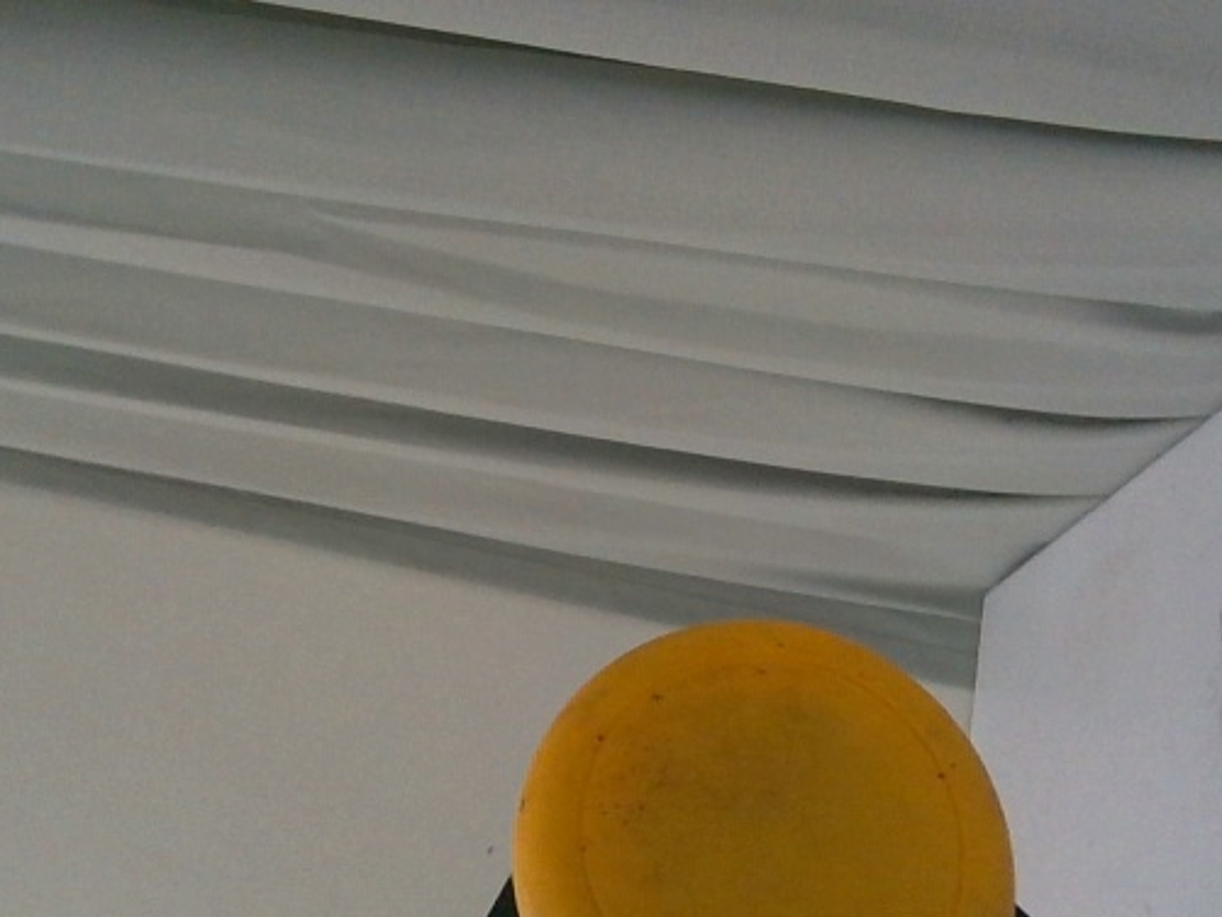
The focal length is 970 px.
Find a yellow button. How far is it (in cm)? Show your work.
Pixel: (764, 847)
Edges: (515, 870), (1011, 870)
Apparent size = 1011 - 515 = 496 px
Real size ≈ 3.6 cm
Distance = focal length × real size / apparent size = 970 × 3.6 / 496 = 7.0 cm
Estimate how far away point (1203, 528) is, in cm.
56.6
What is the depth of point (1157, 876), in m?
0.548
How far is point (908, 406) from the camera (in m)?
0.581
